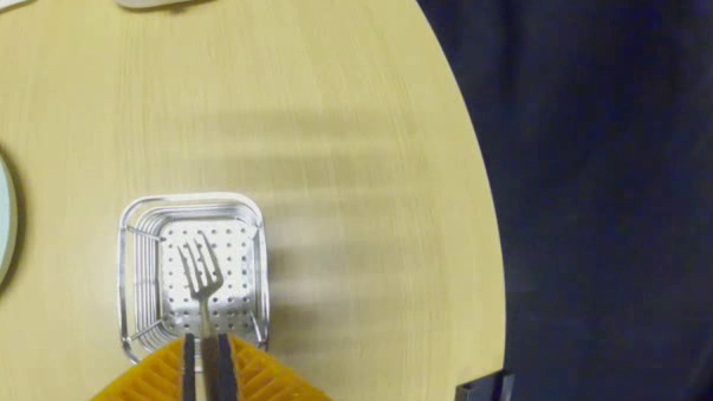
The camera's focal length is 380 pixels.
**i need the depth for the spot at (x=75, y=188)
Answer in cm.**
roughly 25 centimetres

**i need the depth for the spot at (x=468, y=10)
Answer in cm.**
roughly 69 centimetres

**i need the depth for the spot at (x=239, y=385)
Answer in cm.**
roughly 10 centimetres

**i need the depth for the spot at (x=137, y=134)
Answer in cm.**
roughly 27 centimetres

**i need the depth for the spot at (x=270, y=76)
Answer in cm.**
roughly 32 centimetres

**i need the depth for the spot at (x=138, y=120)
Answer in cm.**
roughly 27 centimetres

